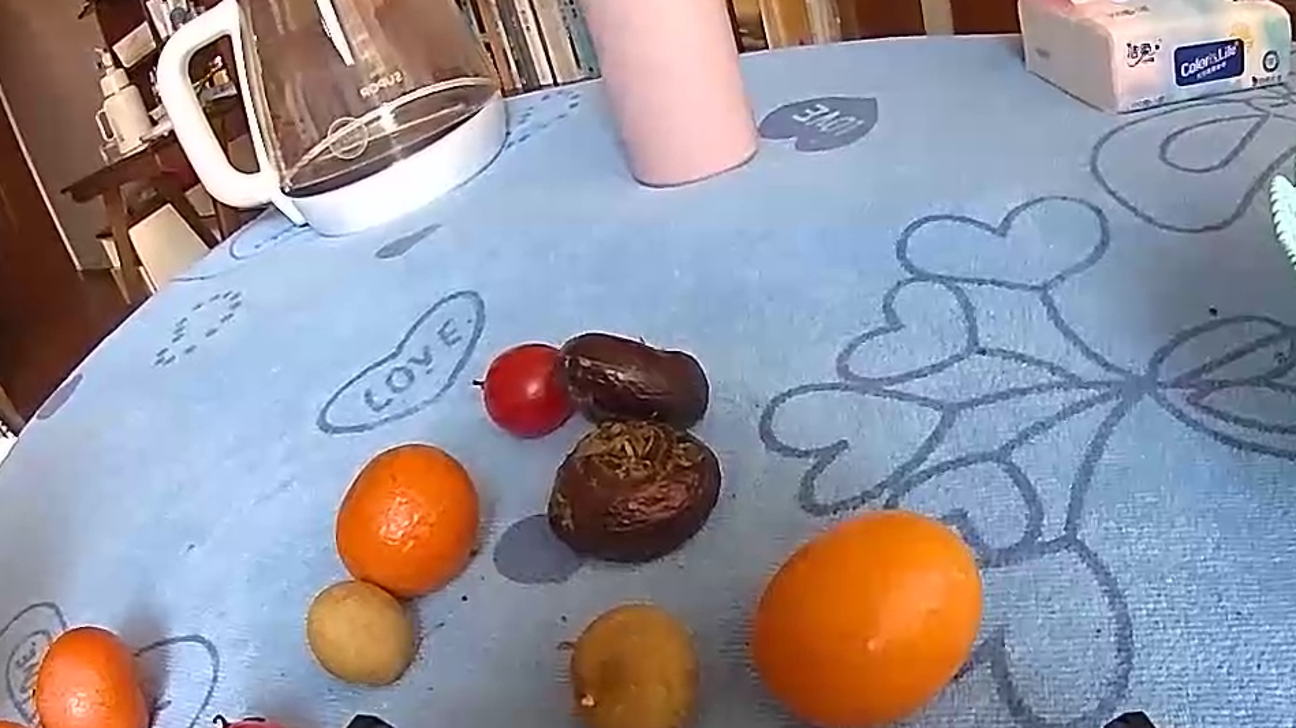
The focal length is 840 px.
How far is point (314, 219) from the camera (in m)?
0.444
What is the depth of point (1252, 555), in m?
0.163
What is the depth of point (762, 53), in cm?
50.4
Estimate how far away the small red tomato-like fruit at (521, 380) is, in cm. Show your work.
Physical size ~ 2.8 cm
Endpoints: (512, 347), (537, 436)
Size in pixels = sqrt((537 - 512)**2 + (436 - 347)**2) = 92 px
Depth = focal length * physical size / size in pixels = 840 * 2.8 / 92 = 25.6 cm
